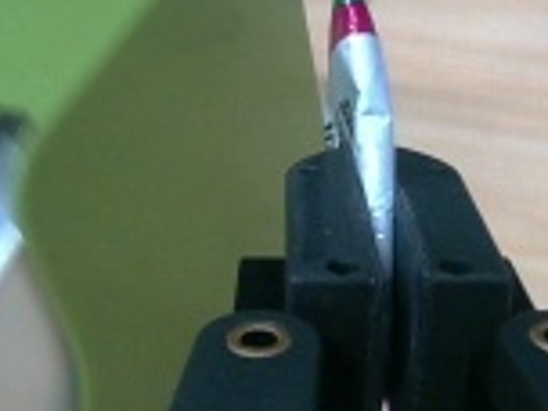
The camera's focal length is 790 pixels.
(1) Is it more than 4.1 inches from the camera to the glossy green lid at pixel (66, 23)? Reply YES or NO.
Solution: YES
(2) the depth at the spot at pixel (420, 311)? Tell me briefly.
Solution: About 3.0 inches from the camera.
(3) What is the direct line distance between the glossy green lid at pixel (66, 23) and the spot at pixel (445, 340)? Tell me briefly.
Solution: That's roughly 4.7 inches.
